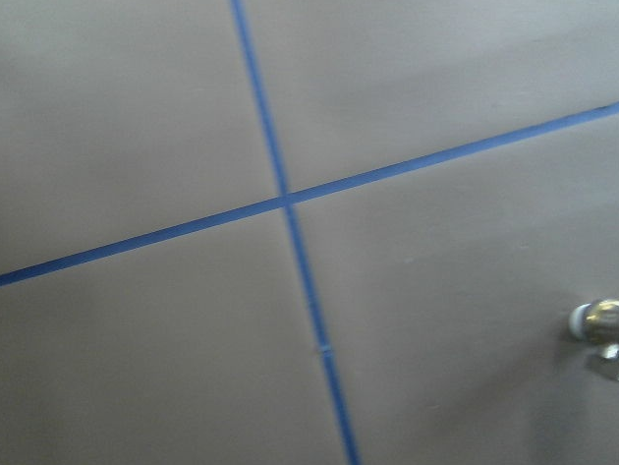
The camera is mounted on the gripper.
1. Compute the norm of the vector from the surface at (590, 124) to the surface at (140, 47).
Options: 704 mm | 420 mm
420 mm
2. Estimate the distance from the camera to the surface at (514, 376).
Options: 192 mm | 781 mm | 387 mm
387 mm
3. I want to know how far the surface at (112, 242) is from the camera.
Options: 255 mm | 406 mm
406 mm
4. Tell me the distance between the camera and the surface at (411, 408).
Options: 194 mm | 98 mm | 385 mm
385 mm
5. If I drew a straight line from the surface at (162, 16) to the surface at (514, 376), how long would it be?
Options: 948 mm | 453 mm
453 mm
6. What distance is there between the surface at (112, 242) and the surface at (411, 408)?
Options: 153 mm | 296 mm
296 mm
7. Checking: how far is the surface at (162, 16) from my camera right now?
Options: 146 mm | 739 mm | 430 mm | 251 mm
430 mm
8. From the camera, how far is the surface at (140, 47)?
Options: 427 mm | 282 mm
427 mm
